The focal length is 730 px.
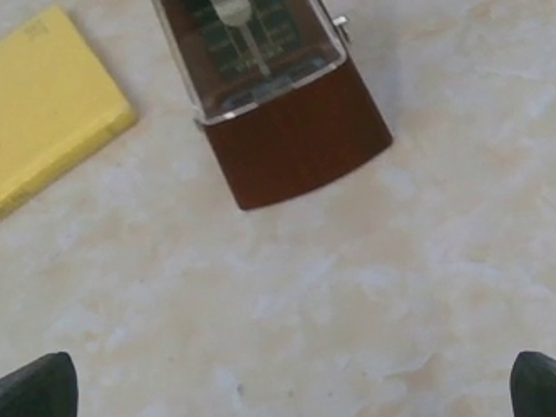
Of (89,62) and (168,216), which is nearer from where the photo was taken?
(168,216)

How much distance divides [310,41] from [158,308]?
160mm

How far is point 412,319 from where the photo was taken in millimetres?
337

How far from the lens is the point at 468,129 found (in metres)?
0.387

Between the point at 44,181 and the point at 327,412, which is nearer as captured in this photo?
the point at 327,412

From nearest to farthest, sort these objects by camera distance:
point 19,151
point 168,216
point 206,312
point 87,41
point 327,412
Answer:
point 327,412, point 206,312, point 168,216, point 19,151, point 87,41

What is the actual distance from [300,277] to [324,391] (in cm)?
6.4

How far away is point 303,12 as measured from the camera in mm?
341

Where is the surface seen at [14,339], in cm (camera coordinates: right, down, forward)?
(-14.9, 7.4, 41.2)

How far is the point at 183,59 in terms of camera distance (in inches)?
13.45

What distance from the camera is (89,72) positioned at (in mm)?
497

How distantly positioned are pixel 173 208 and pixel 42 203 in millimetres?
95

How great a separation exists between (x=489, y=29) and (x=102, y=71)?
250 mm

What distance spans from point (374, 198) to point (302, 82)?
0.073 meters

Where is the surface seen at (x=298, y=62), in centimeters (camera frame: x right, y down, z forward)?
(1.0, -6.9, 35.3)

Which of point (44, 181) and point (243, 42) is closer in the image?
point (243, 42)

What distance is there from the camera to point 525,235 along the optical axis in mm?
341

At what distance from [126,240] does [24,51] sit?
7.71 inches

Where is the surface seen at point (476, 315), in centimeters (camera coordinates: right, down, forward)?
(9.1, 4.9, 32.7)

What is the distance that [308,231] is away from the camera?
384 mm

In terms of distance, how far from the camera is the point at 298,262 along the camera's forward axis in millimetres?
376

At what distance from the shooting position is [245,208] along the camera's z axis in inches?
15.92

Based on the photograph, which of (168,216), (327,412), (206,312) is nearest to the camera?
(327,412)
